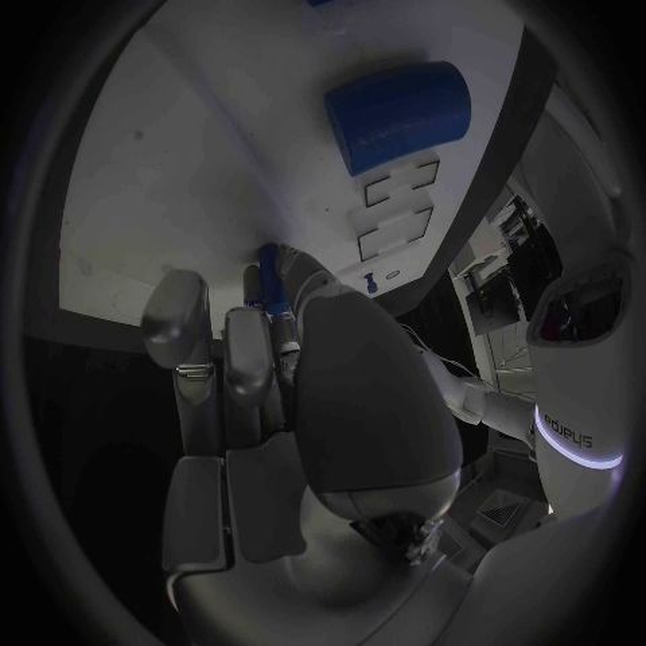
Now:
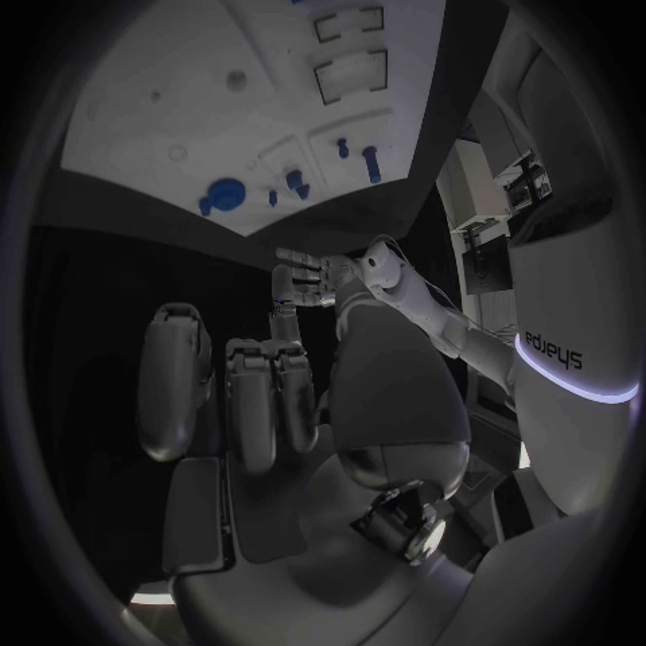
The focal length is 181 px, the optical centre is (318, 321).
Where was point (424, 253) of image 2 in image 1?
[430, 309]
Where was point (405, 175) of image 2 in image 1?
[421, 275]
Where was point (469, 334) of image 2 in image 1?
[488, 398]
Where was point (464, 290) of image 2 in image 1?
[473, 333]
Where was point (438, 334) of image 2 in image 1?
[459, 407]
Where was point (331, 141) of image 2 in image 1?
[360, 277]
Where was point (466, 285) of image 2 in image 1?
[474, 328]
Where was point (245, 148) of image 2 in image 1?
hidden
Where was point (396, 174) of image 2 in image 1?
[413, 277]
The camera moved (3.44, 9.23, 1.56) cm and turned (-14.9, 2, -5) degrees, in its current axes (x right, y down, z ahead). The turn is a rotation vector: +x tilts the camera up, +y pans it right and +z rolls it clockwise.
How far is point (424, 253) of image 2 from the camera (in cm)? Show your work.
Match in image 1: (430, 309)
Lens distortion: too large to triangulate
Depth by eye ≈ 120.0 cm
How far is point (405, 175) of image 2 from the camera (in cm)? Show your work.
Match in image 1: (421, 275)
Lens distortion: too large to triangulate
Depth by eye ≈ 29.1 cm
